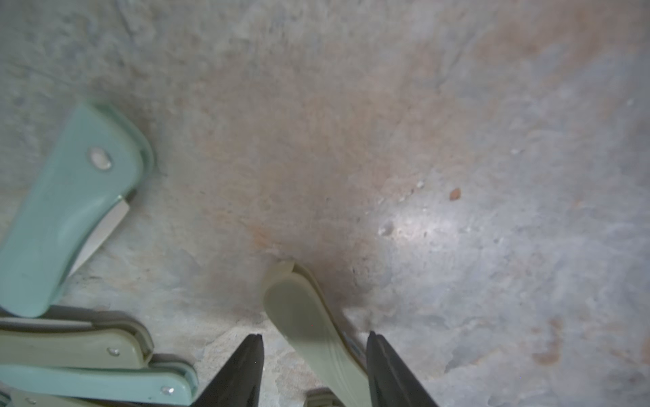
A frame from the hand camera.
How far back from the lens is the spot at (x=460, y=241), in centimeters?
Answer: 7.9 cm.
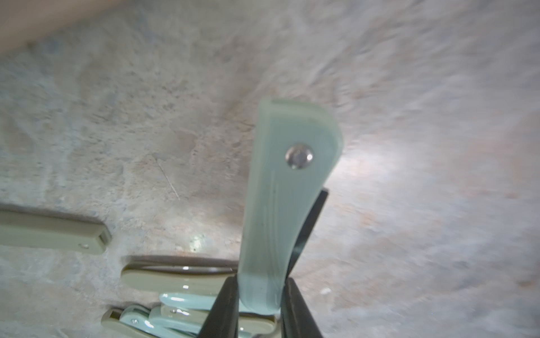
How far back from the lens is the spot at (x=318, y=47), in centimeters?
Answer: 6.3 cm.
